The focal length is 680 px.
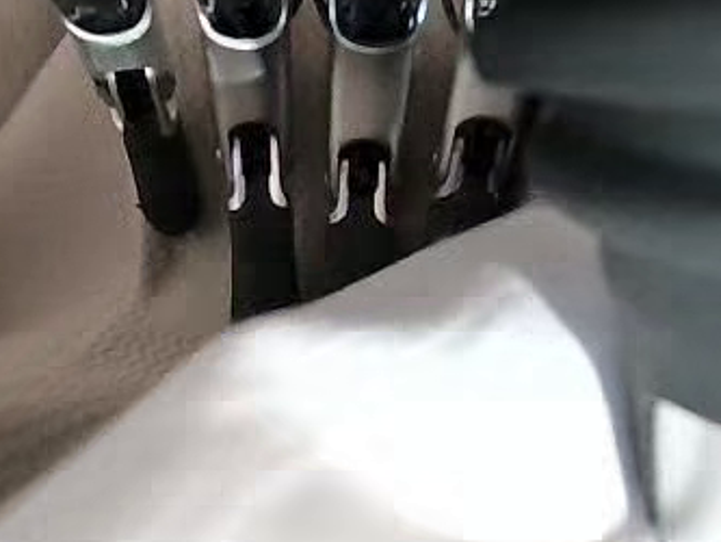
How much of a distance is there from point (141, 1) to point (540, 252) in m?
0.071

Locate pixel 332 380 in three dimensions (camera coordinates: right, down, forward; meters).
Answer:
(-0.004, 0.016, 0.096)

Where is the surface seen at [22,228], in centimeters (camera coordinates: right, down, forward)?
(-9.7, -1.3, 18.7)

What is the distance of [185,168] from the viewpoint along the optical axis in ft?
0.452

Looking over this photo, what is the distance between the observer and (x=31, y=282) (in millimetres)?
173

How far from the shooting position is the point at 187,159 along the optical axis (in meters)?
0.138

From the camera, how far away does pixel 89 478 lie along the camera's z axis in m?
0.084

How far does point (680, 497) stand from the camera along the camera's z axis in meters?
0.091

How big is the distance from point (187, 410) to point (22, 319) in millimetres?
97

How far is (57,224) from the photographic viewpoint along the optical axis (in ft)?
0.596

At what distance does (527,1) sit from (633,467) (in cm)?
6.6

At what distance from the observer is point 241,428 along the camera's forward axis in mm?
91

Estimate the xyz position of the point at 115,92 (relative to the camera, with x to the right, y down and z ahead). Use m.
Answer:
(-0.043, -0.032, 0.119)

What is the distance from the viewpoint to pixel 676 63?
59mm

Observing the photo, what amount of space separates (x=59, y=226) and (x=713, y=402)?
16.1 cm

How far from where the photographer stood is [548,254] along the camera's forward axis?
0.107m

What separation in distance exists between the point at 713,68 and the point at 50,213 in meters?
0.172
